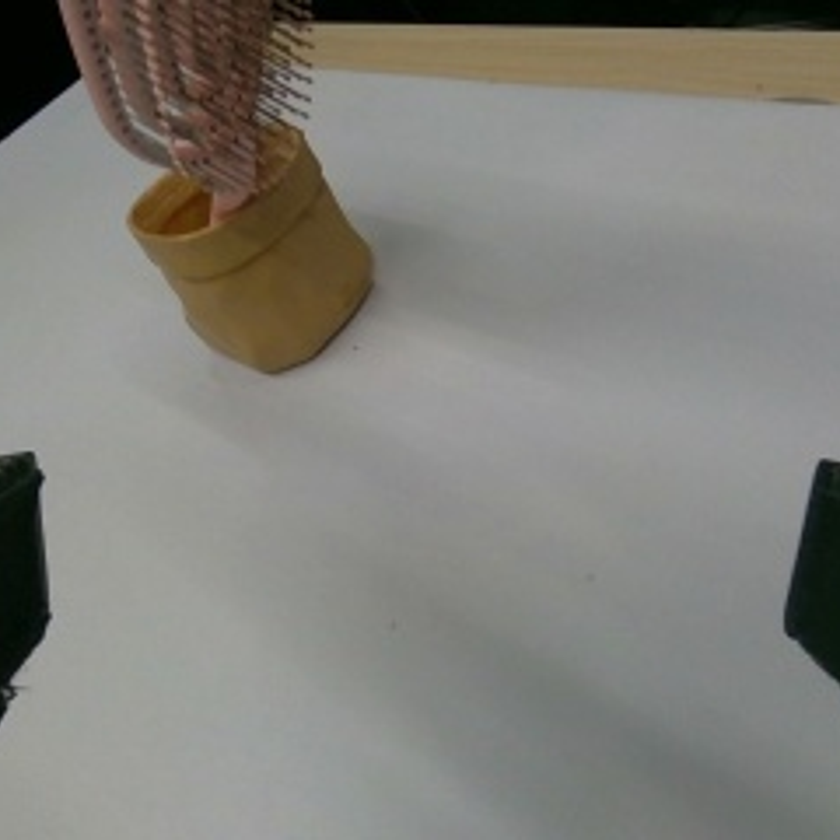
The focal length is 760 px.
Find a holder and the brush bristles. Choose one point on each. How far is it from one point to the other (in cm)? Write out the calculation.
Holder: at (257, 264), depth ≈ 28.4 cm
Brush bristles: at (201, 78), depth ≈ 21.2 cm
Gap in the image plane ≈ 3.8 cm
Depth gap = 28.4 - 21.2 = 7.2 cm
Total distance = √(gap in the image plane² + depth gap²) = √(3.8² + 7.2²) = 8.1 cm
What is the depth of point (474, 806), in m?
0.20
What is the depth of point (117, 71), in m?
0.20
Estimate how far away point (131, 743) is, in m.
0.24
